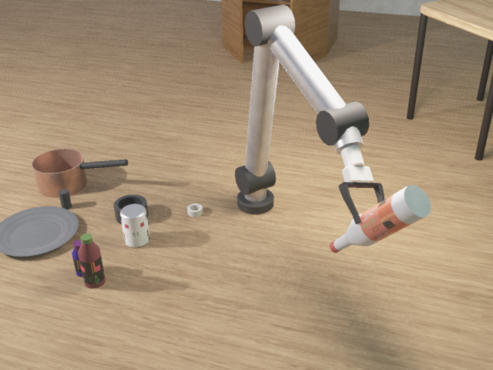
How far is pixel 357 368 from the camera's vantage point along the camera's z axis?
137.7 cm

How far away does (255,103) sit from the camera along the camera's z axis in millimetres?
1685

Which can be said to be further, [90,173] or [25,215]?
[90,173]

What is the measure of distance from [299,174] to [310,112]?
0.511 metres

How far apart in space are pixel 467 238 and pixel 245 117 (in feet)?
3.506

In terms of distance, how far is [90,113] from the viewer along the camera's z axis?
2555 mm

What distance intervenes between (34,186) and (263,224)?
820 millimetres

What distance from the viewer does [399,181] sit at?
2.053 m

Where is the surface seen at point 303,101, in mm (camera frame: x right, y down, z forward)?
(247, -364, 2623)

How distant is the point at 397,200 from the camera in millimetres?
1295

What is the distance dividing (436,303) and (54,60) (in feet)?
7.701

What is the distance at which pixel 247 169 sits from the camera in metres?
1.846

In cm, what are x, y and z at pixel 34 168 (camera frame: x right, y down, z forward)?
(-71.5, -5.6, 202.8)

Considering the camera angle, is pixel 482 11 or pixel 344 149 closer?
pixel 344 149

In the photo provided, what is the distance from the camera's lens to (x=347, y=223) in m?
1.851

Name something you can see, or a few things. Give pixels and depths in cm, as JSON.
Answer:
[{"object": "can", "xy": [135, 225], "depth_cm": 172.3}]

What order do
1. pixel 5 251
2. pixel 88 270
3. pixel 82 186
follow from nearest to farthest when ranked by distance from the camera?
pixel 88 270 → pixel 5 251 → pixel 82 186

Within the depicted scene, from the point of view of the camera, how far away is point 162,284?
1.630m
